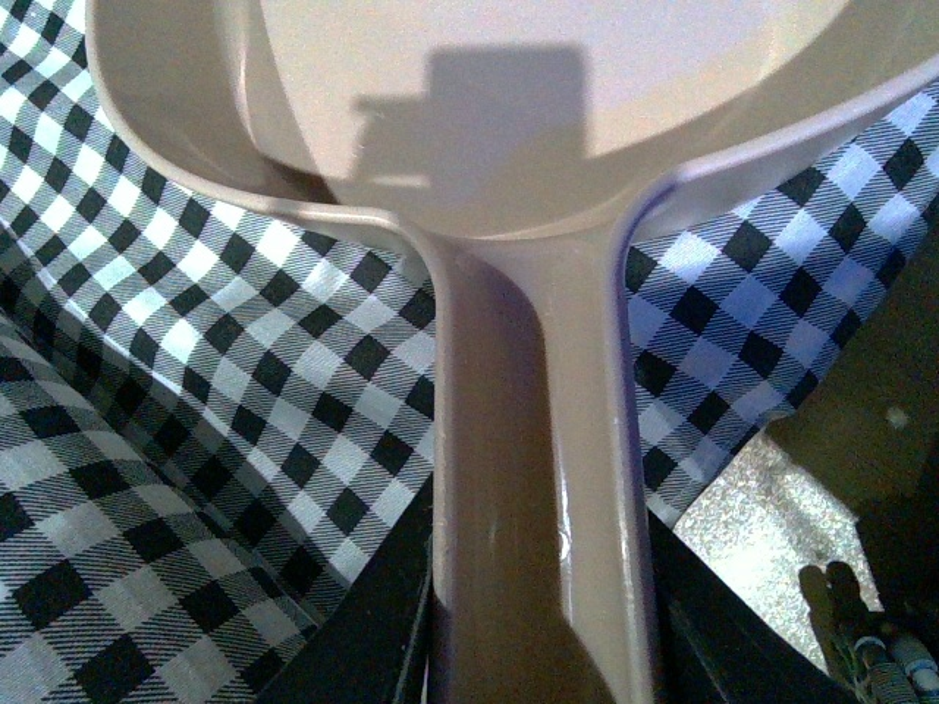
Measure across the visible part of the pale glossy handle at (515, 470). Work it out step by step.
Real size ≈ 2.7 cm
Edges: (437, 471), (639, 470)
Size in pixels = √((639 - 437)² + (471 - 470)²) = 202 px
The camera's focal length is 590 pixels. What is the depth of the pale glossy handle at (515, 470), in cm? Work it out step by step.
Depth = focal length · real size / size in pixels = 590 · 2.7 / 202 = 7.9 cm
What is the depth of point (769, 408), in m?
0.15
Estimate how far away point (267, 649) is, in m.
0.13
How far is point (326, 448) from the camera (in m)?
0.17
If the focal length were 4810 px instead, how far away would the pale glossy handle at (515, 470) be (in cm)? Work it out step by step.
Depth = focal length · real size / size in pixels = 4810 · 2.7 / 202 = 64.3 cm
